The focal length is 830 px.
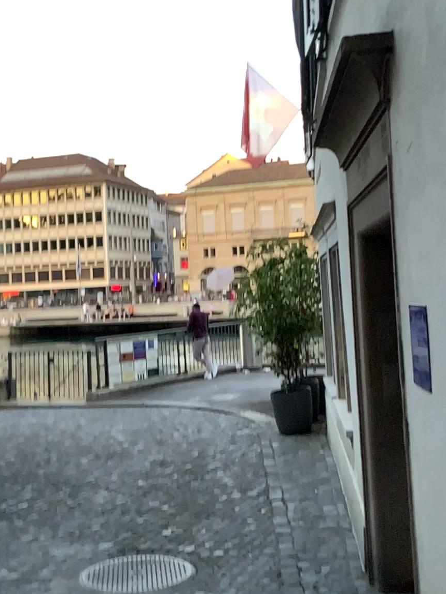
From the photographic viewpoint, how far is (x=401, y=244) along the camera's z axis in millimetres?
2997

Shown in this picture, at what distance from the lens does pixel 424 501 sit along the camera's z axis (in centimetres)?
258

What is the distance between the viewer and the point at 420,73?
2.51 m

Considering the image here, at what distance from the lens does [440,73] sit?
87.9 inches

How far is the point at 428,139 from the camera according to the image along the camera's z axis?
241 cm

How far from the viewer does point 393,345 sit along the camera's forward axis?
4390 millimetres
